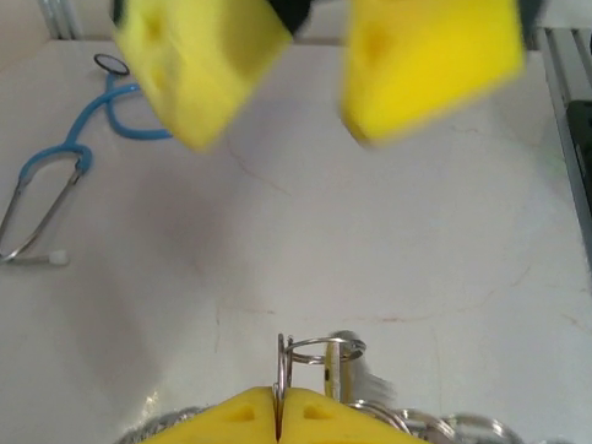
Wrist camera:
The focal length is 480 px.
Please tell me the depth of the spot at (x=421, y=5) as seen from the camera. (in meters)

Estimated at 0.084 m.

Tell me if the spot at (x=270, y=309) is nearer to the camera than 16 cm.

no

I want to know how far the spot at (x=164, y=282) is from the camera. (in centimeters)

I'd estimate 33.5 cm.

